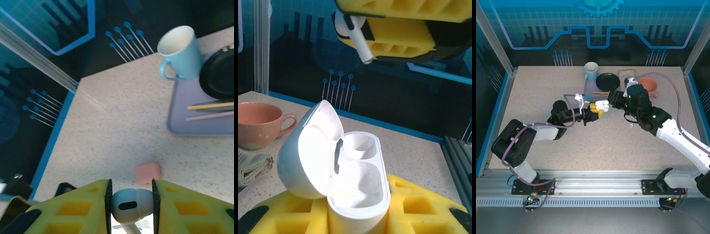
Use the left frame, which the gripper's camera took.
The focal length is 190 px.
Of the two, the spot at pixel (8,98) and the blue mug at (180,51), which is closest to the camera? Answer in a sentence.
The spot at pixel (8,98) and the blue mug at (180,51) differ in depth, and the closer of them is the blue mug at (180,51).
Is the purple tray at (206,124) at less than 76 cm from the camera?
yep
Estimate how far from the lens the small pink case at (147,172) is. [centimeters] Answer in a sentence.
Looking through the camera, the small pink case at (147,172) is about 39.5 cm away.
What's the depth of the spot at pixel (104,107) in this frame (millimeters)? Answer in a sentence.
In this image, the depth of the spot at pixel (104,107) is roughly 643 mm.
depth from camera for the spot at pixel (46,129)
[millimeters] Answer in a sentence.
Relative to the camera, the spot at pixel (46,129) sits at a depth of 797 mm.
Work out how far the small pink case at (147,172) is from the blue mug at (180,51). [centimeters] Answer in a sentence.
The Euclidean distance from the small pink case at (147,172) to the blue mug at (180,51) measures 26.0 cm.
